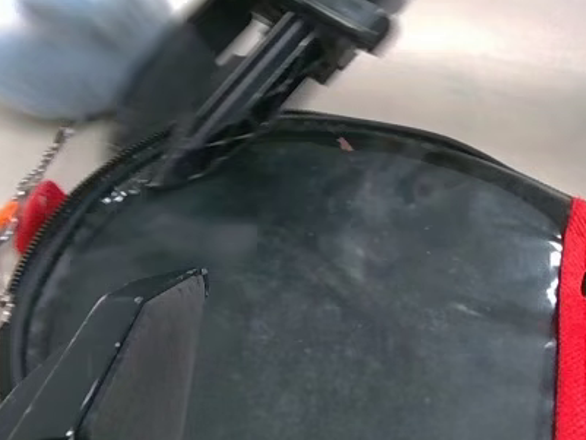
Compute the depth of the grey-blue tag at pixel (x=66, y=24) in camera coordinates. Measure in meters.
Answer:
0.239 meters
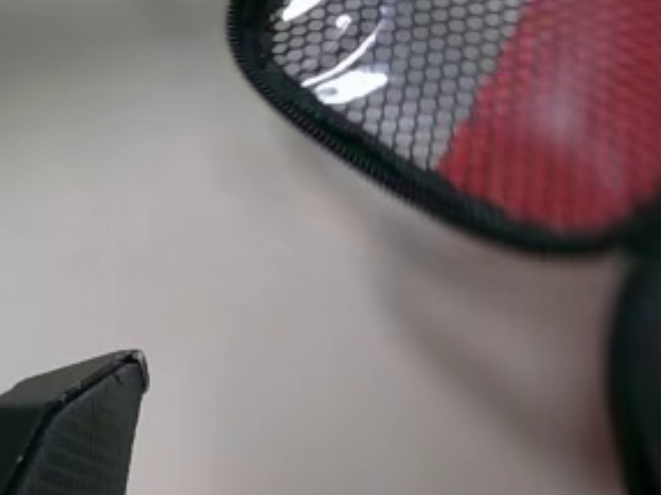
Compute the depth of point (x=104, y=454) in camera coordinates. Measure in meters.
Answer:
0.091 meters
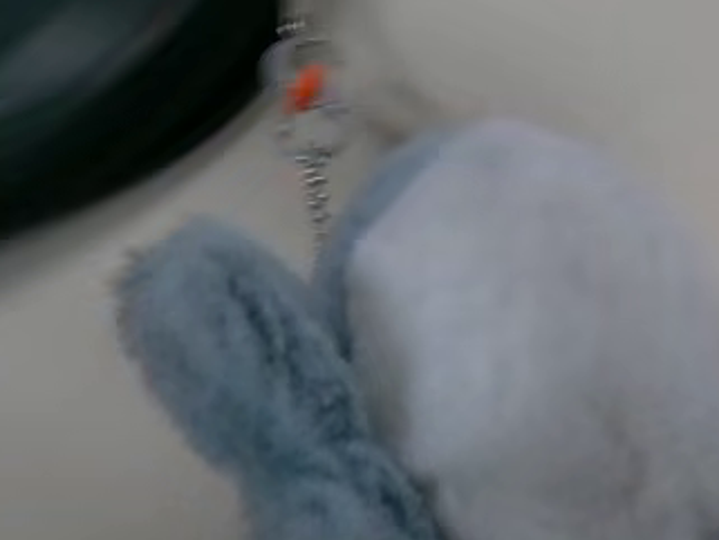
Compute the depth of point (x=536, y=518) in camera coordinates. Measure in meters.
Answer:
0.058 meters
